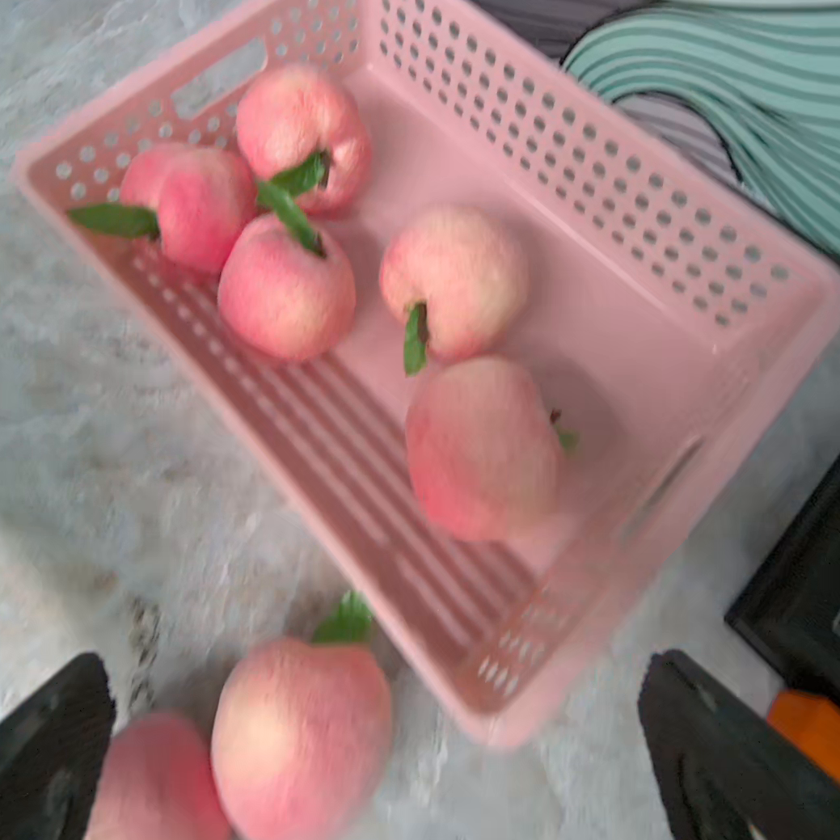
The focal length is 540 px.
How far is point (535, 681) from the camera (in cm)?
19.9
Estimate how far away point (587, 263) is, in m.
0.348
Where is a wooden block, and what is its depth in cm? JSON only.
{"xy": [807, 718], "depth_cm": 24.3}
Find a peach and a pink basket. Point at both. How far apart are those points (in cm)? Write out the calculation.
Peach: pixel (483, 445), depth ≈ 24.0 cm
Pink basket: pixel (683, 318), depth ≈ 33.2 cm
Difference in the image plane ≈ 15.5 cm
Depth difference = 33.2 - 24.0 = 9.2 cm
Straight-line distance = sqrt(difference in the image plane^2 + depth difference^2) = sqrt(15.5^2 + 9.2^2) = 18.0 cm
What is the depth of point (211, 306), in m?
0.316
